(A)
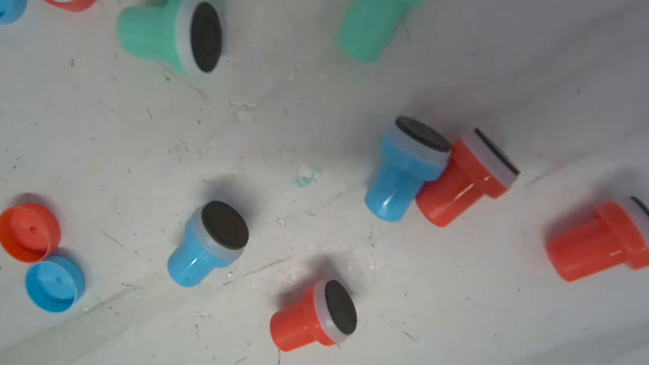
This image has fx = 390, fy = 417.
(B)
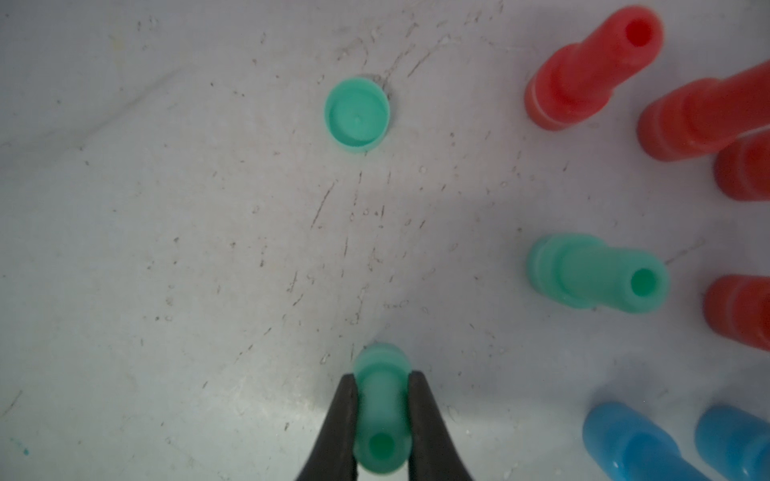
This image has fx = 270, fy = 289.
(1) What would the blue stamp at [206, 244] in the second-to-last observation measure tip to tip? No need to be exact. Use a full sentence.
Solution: The overall length of the blue stamp at [206, 244] in the second-to-last observation works out to 4 cm.
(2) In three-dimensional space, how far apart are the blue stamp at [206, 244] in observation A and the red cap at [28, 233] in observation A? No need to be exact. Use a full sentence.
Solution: The actual distance between the blue stamp at [206, 244] in observation A and the red cap at [28, 233] in observation A is close to 10 cm.
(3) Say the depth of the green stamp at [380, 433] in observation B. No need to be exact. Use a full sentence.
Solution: The z-distance from the camera to the green stamp at [380, 433] in observation B is 7 cm.
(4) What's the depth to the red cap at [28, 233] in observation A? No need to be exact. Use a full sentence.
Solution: The camera is separated from the red cap at [28, 233] in observation A by 19 cm.
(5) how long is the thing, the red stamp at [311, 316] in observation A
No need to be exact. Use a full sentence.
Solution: The longest measurement of the red stamp at [311, 316] in observation A is around 4 cm.
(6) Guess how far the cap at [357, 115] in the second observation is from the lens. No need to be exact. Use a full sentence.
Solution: By my estimate, the cap at [357, 115] in the second observation is 11 cm from the camera.
